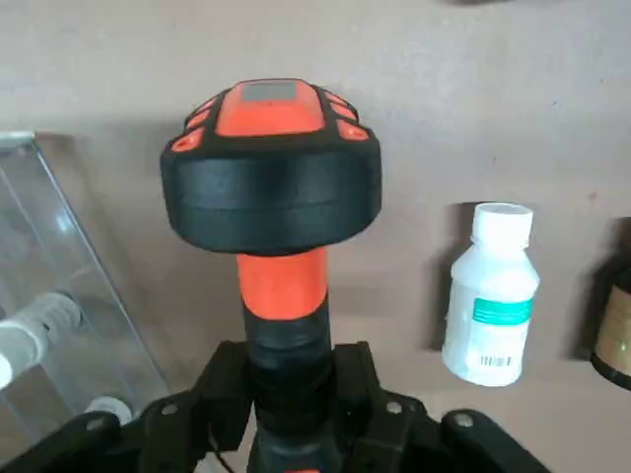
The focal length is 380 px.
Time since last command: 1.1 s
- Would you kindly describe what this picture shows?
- A black gripper holds an orange-and-black handheld device above a pale surface, with a clear container on the left and bottles on the right.
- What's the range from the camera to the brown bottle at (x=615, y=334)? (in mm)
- 226 mm
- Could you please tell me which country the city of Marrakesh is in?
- Marrakesh is in Morocco.
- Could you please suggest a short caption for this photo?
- Gripper holding a handheld device near bottles
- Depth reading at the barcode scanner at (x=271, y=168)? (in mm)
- 80 mm
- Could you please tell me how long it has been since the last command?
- It has been 1.1 seconds since the last command.
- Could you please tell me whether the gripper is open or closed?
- Closed around a handle
